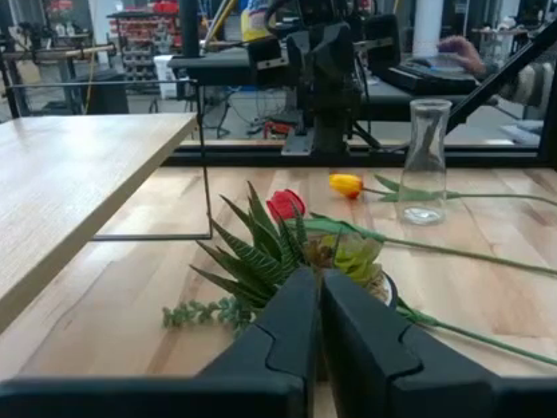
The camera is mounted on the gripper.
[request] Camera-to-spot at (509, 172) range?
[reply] ~72.2 cm
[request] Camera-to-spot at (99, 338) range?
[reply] ~38.1 cm
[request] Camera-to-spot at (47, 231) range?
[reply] ~21.3 cm
